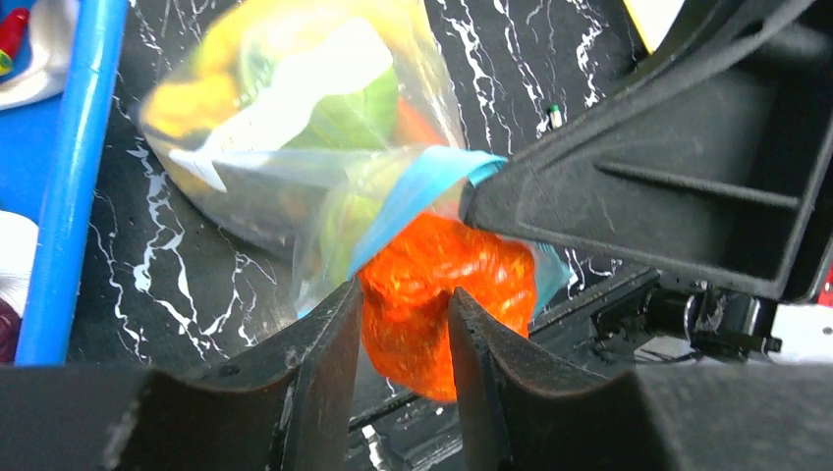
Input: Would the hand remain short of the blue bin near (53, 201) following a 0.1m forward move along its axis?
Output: nope
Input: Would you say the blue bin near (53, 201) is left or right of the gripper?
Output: The answer is left.
